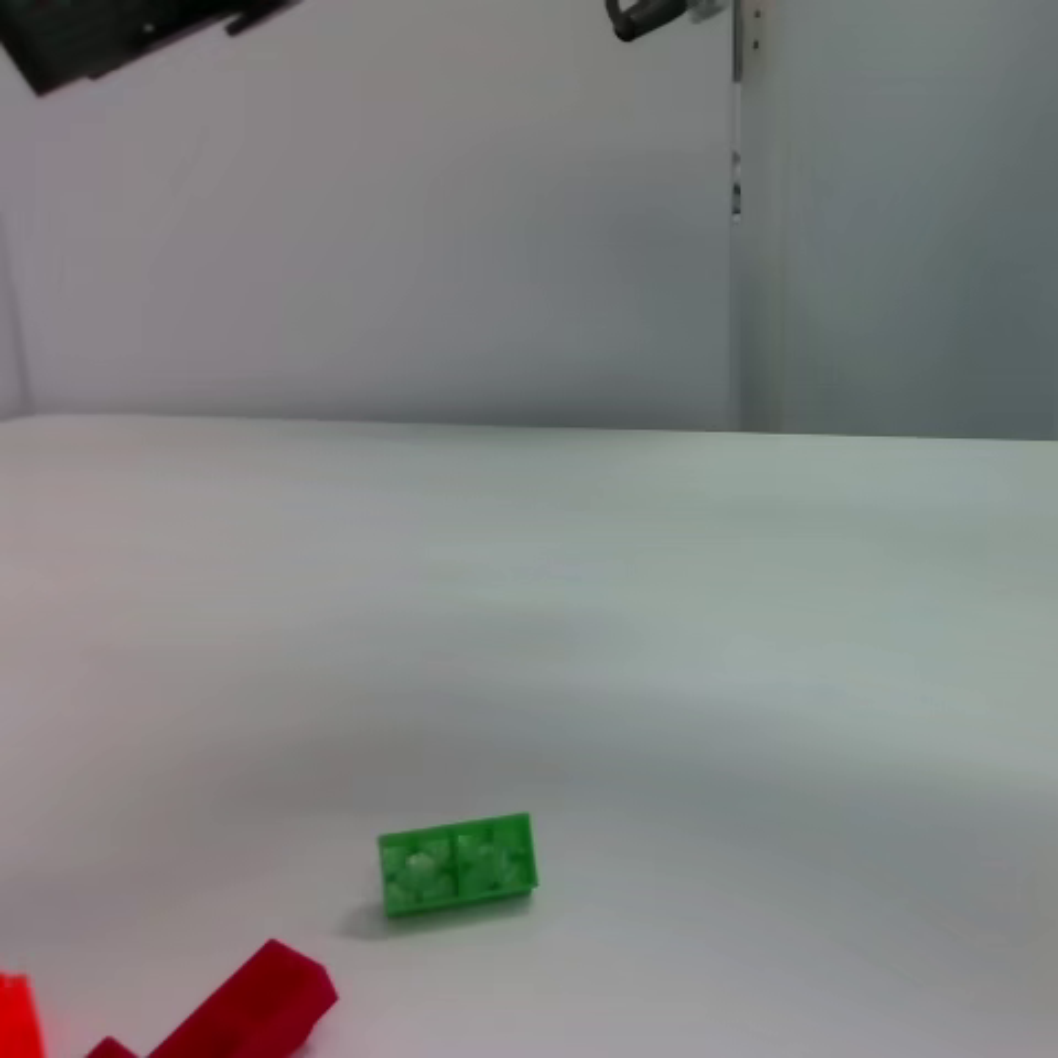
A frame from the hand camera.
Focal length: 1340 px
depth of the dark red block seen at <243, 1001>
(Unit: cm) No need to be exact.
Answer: Its depth is about 24 cm.
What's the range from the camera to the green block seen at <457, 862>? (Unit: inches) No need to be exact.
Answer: Its depth is about 11 in.
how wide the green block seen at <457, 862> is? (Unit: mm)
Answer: Close to 17 mm.
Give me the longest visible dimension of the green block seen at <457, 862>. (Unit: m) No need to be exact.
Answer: I'd say 0.03 m.
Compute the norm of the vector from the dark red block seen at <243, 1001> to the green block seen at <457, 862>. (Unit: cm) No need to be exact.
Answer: ~6 cm
